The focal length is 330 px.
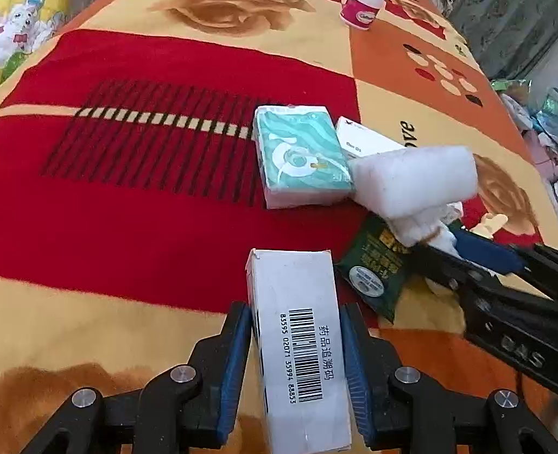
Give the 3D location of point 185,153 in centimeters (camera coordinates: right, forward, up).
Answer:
(-6.2, 21.2, 4.9)

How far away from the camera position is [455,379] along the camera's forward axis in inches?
7.23

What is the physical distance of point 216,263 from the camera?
7.10 inches

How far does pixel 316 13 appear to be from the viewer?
39.9cm

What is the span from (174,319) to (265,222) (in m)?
0.080

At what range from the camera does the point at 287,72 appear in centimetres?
29.7

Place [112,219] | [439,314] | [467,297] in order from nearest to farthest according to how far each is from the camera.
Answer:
[467,297], [112,219], [439,314]

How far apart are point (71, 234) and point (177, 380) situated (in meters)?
0.130

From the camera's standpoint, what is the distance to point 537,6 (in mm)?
1343

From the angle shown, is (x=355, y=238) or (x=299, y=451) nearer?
(x=299, y=451)

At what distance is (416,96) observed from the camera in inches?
13.89

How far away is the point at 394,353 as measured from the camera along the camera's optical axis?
0.085 meters

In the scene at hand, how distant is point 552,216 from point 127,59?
1.733ft

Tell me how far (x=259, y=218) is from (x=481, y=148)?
1.021ft

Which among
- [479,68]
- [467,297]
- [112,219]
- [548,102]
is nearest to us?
[467,297]

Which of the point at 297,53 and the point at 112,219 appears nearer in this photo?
the point at 112,219

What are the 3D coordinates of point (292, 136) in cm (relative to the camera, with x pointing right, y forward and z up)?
(0.8, 20.8, 5.8)

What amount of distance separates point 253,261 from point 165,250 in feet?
0.278

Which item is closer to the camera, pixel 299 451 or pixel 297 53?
pixel 299 451

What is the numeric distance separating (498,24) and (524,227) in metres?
2.204

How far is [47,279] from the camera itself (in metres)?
0.145

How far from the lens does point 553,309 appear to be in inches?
4.25

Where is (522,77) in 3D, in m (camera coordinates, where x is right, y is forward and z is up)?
(1.747, 1.764, 1.096)
